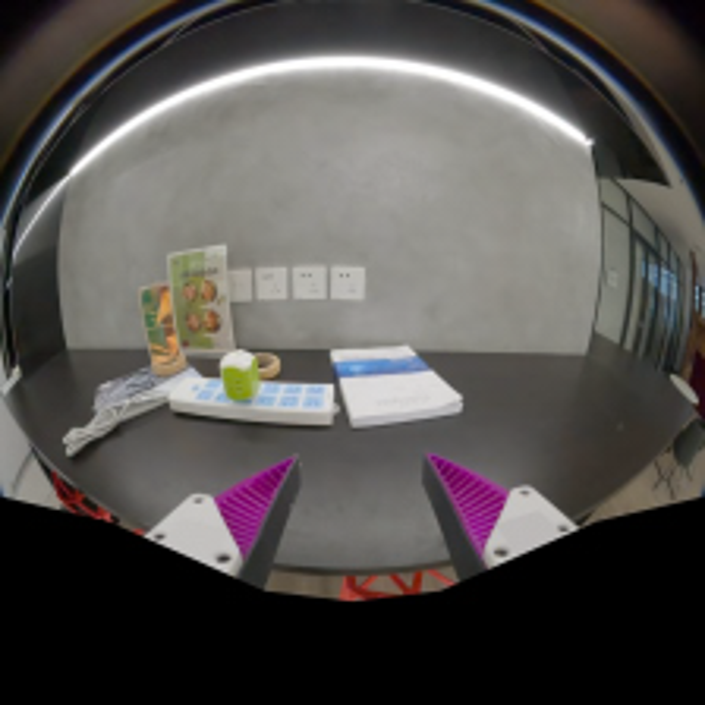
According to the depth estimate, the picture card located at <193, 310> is 674 mm from the camera.
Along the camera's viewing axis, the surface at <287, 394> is 484 mm out.
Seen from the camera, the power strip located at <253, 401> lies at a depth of 456 mm.
